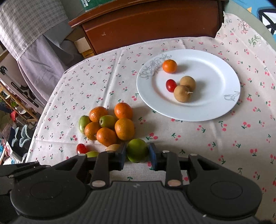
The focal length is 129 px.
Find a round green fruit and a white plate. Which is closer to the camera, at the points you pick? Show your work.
Round green fruit: at (137, 152), depth ≈ 13.3 cm
White plate: at (216, 110), depth ≈ 16.8 cm
Compare the depths: 13.3 < 16.8
Closer: round green fruit
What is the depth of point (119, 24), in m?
0.317
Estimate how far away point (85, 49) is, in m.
0.519
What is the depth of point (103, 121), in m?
0.199
